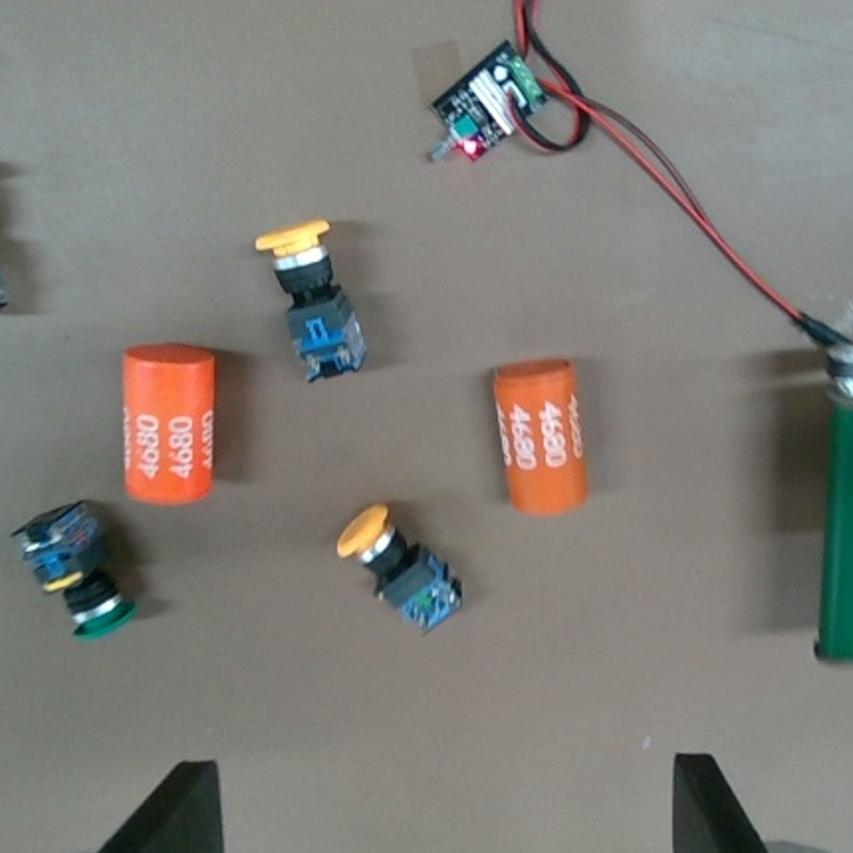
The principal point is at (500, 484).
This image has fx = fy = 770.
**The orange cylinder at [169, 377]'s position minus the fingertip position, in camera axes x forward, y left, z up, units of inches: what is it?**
(9.3, 6.4, 4.7)

